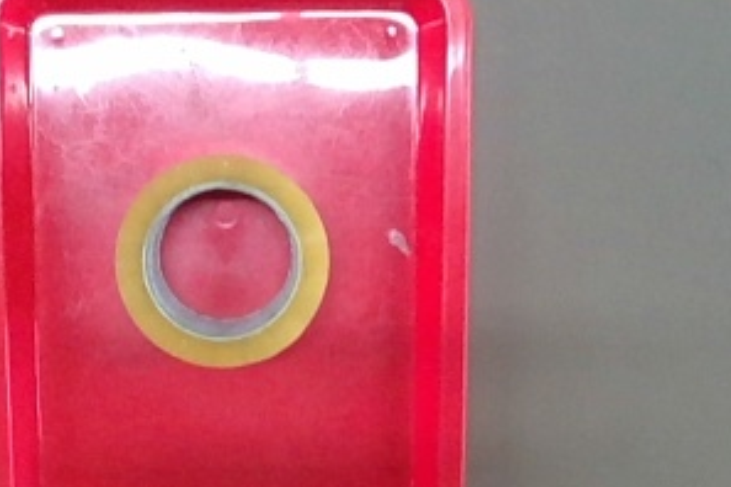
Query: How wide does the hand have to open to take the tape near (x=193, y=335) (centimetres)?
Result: 11cm
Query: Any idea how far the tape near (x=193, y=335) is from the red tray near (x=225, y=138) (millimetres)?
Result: 115mm
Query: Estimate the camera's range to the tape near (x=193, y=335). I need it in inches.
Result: 20in
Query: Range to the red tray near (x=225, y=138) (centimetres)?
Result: 54cm
